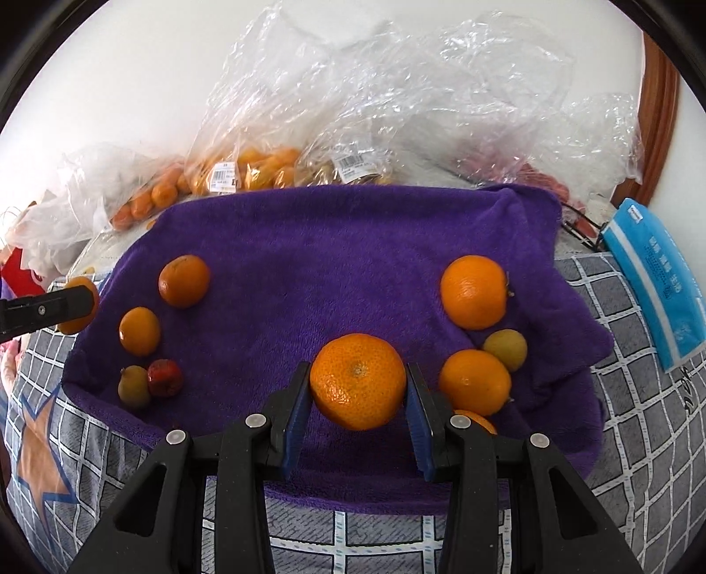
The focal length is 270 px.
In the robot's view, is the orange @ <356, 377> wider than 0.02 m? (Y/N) Y
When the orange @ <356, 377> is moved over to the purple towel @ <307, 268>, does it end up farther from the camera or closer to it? Farther
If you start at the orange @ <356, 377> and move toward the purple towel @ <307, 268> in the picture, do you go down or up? Up
